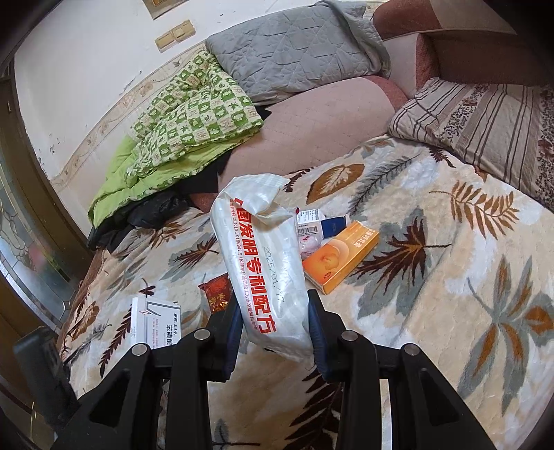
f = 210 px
* **the white bag width, estimated (centimeters):** 4
* **camera depth of the white bag (centimeters):** 12
* **measured distance the white bag at pixel (255,230) to the orange box at pixel (328,266) (centimeters):** 15
* **viewer distance to the orange box (centimeters):** 24
